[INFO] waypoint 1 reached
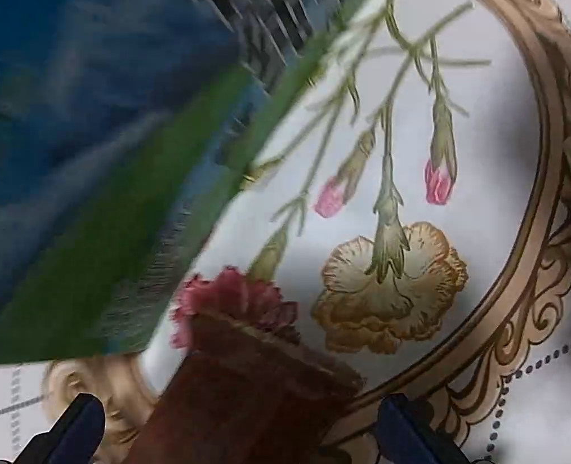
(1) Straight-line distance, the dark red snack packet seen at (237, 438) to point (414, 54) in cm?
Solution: 17.1 cm
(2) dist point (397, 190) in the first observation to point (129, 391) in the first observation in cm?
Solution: 13.7 cm
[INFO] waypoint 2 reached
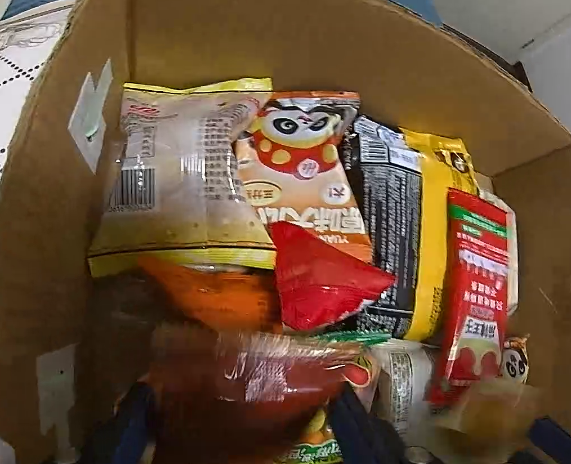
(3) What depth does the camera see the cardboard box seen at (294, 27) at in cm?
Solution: 15.8 cm
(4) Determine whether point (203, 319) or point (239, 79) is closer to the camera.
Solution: point (203, 319)
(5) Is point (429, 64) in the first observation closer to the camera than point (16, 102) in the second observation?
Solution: yes
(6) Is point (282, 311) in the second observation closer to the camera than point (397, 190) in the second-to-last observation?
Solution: no
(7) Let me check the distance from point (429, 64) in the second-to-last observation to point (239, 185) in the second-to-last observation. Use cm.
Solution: 9.6 cm
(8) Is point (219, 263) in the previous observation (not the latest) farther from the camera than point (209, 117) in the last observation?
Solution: no
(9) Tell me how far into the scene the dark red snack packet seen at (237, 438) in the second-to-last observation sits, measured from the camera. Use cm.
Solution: 11.2 cm
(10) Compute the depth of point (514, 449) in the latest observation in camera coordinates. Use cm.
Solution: 12.3 cm
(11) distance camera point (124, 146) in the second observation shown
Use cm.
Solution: 14.2 cm
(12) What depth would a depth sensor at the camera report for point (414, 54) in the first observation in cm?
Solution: 12.7 cm
